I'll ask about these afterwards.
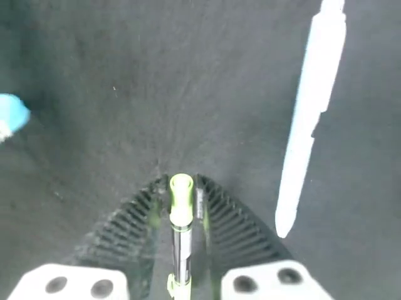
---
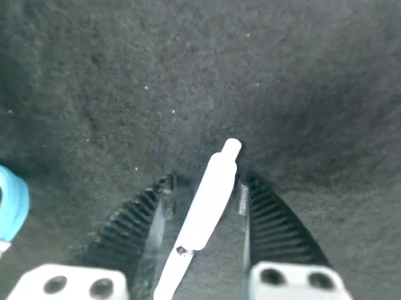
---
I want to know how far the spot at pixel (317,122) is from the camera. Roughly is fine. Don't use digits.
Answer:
Ten centimetres
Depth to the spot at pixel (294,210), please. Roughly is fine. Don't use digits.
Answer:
Twelve centimetres
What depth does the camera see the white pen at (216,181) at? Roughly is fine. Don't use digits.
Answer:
Twelve centimetres
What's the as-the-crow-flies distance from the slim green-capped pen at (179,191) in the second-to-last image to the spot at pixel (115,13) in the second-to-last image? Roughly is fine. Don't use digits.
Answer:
Nine centimetres
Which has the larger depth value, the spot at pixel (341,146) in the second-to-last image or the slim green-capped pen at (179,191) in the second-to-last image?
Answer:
The spot at pixel (341,146) in the second-to-last image
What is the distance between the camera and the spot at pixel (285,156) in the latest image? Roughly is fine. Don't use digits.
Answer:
Eleven centimetres
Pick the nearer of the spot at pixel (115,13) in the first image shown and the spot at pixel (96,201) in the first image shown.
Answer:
The spot at pixel (115,13) in the first image shown
